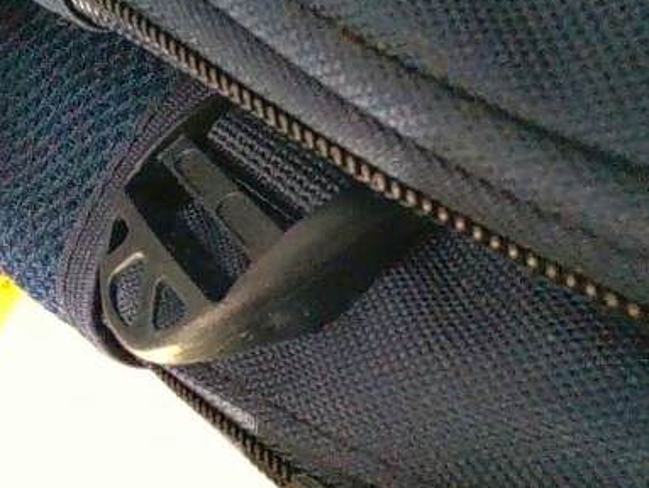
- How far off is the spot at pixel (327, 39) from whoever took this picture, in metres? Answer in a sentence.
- The range from the camera to the spot at pixel (327, 39) is 0.070 m.
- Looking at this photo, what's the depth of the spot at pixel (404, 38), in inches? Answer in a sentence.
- Relative to the camera, the spot at pixel (404, 38) sits at a depth of 2.6 in.
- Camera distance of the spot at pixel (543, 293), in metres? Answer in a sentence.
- The spot at pixel (543, 293) appears at a camera distance of 0.067 m.
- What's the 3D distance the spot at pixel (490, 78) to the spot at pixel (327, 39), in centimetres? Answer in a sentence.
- The direct distance between the spot at pixel (490, 78) and the spot at pixel (327, 39) works out to 1.7 cm.
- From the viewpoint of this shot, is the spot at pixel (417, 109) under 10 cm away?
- Yes
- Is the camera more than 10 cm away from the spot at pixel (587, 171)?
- No
